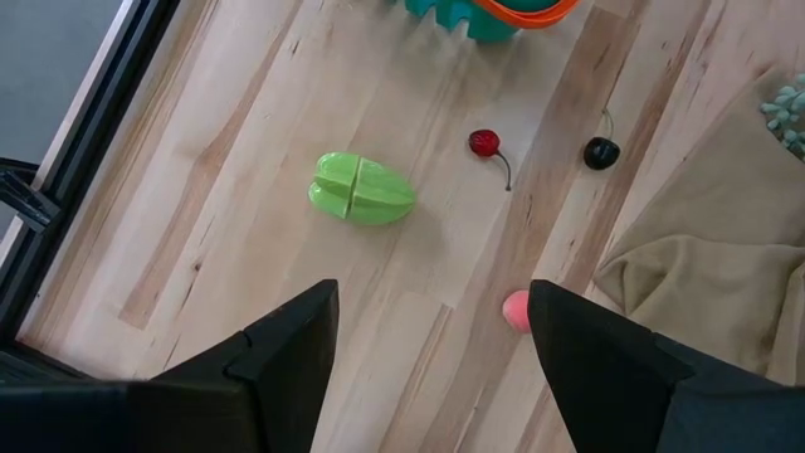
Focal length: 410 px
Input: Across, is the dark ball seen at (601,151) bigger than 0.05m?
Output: No
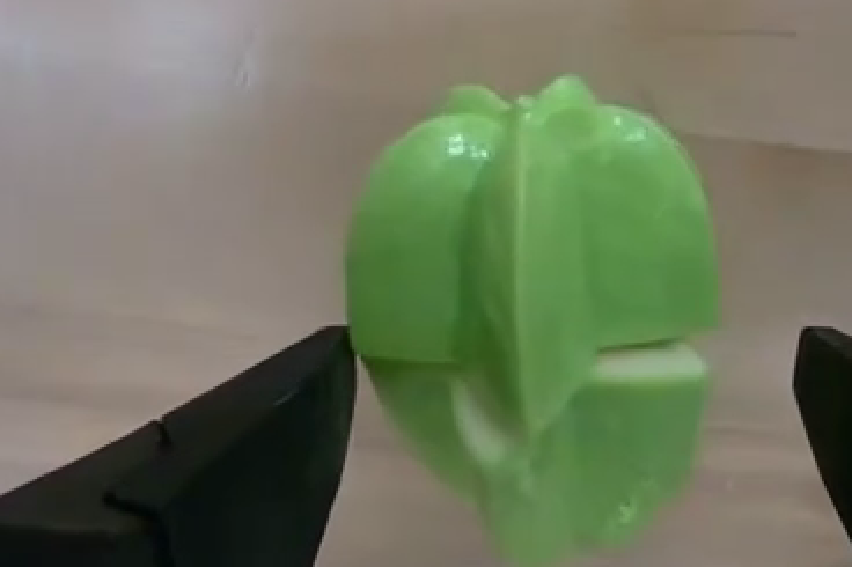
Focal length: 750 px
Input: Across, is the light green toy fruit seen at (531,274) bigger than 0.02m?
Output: Yes
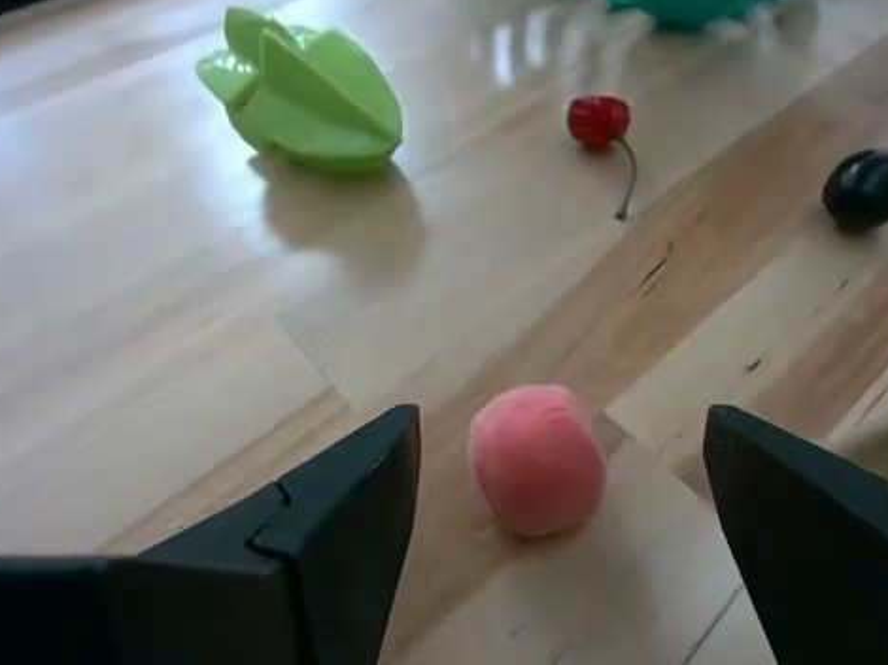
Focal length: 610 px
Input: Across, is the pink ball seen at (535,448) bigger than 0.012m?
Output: Yes
